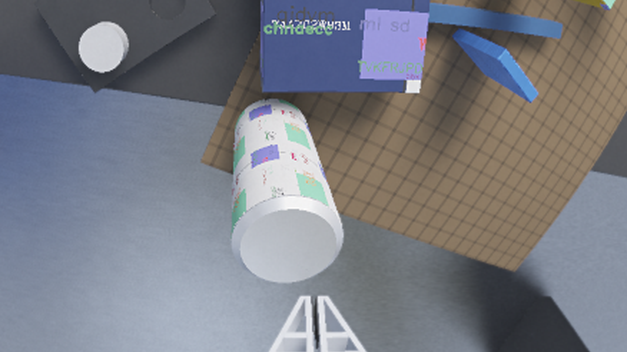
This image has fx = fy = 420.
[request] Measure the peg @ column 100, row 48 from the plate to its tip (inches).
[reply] 0.5
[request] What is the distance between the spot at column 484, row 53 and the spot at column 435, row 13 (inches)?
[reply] 1.8
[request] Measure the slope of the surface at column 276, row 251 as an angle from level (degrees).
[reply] 0
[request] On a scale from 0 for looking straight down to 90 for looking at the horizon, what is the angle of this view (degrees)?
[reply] 32
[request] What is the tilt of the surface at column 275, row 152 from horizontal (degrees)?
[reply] 90
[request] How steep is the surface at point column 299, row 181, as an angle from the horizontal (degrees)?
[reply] 90
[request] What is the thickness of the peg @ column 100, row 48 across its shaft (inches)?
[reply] 1.2
